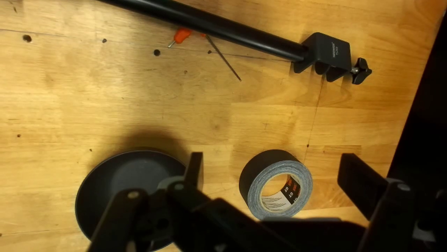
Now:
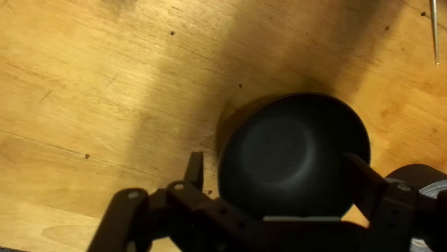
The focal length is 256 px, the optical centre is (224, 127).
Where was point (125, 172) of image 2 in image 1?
[35, 234]
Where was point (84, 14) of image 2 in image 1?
out of view
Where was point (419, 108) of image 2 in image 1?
[244, 114]
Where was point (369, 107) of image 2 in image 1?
[203, 128]
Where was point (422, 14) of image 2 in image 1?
[209, 52]
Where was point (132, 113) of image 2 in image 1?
[18, 196]
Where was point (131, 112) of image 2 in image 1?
[16, 196]
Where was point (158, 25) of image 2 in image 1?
[4, 135]
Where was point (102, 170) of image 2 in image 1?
[16, 239]
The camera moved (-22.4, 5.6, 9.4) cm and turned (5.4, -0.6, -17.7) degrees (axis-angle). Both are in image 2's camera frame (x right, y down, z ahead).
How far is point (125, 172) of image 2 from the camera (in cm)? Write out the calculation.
Same point in image 1: (35, 234)
Lens distortion: small
With the camera's turn undone = (35, 234) rotated by (-5.4, 0.6, 17.7) degrees = (5, 197)
Disparity in x = 5 - 125 = -120 px
Pixels from centre = 5 - 224 = -219 px
Depth = (focal length × move right - pixels from centre × move ahead) / disparity = (256 × (-22.4) - (-219) × 9.4) / (-120) = (-5734.4 - (-2058.6)) / (-120) = -3675.8 / (-120) = 30.6 cm
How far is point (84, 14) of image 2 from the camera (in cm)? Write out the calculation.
Same point in image 1: out of view, so can't triangulate
Depth by eye ≈ 25.1 cm
